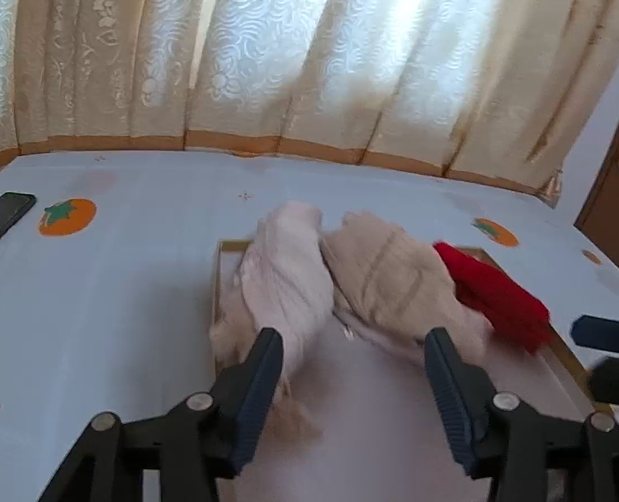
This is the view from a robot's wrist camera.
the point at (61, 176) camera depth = 15.8 inches
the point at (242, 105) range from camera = 19.7 inches
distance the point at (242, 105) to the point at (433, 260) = 15.9 inches
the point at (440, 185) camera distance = 24.3 inches
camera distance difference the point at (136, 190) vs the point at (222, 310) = 6.9 inches
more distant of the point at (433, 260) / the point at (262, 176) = the point at (262, 176)
